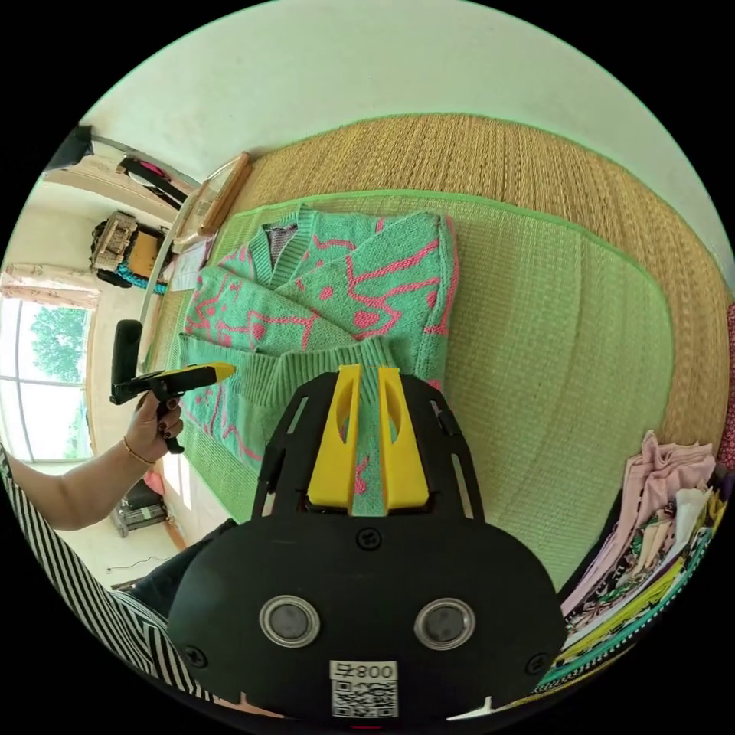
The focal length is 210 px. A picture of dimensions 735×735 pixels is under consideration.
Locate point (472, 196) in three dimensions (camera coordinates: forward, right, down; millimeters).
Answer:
(253, 165, -285)

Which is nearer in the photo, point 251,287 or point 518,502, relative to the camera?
point 518,502

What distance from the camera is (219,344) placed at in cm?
41.1

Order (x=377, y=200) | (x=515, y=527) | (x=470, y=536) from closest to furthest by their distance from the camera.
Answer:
(x=470, y=536) < (x=515, y=527) < (x=377, y=200)

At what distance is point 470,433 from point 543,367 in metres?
0.13

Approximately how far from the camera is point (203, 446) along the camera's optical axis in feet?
1.59

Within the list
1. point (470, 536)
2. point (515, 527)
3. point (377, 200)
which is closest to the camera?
point (470, 536)

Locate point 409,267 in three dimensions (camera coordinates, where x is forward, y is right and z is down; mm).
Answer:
(262, 51, -139)

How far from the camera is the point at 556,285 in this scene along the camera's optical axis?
0.21 m

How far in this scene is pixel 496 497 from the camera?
0.756 feet

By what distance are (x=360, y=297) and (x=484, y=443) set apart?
0.26 metres

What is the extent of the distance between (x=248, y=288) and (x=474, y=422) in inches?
18.55

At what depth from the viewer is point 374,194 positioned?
0.32m

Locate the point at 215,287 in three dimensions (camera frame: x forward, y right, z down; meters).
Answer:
(0.446, -0.403, -0.221)

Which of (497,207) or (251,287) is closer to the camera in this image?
(497,207)

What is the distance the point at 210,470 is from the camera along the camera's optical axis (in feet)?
1.54

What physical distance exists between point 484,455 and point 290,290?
395 millimetres

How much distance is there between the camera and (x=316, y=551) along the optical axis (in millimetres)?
42

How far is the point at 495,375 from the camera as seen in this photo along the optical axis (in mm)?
247

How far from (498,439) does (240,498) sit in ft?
1.80

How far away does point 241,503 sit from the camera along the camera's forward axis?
0.41 meters

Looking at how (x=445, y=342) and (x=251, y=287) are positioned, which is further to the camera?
(x=251, y=287)

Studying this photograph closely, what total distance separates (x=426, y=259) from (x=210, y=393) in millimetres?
501
